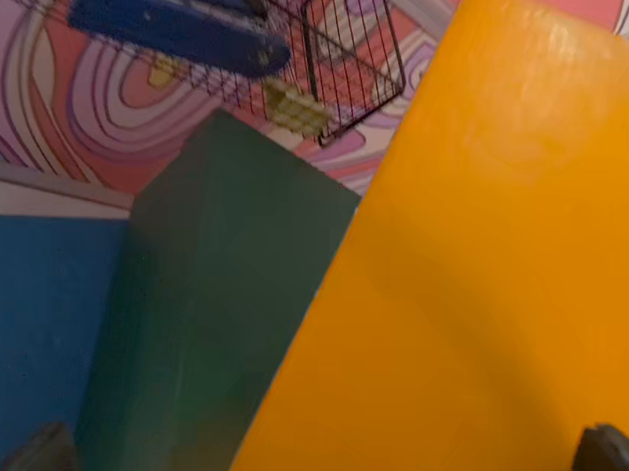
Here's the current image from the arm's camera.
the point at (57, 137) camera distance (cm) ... 59.3
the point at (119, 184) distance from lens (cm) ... 69.1
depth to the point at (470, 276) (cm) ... 10.8
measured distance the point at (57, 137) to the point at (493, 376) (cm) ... 61.1
